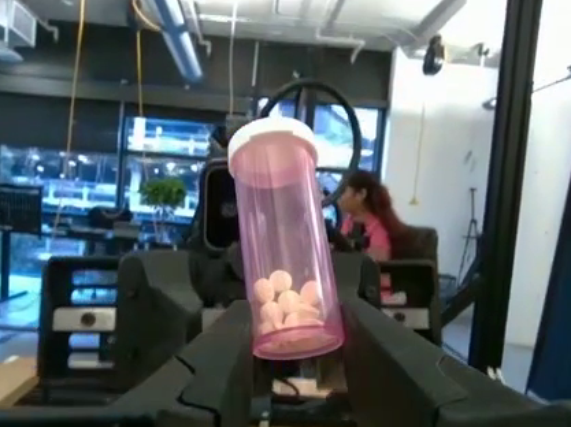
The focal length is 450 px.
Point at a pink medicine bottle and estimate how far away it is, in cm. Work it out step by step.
Position in the image: (271, 148)
Edge pixels: (268, 117), (300, 357)
Size in the image = √((300 − 268)² + (357 − 117)²) = 242 px
Real size ≈ 6.3 cm
Distance from the camera = focal length × real size ÷ size in the image = 450 × 6.3 ÷ 242 = 11.7 cm
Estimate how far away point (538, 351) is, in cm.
292.9
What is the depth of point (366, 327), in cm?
8.7
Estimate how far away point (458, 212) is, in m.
3.96
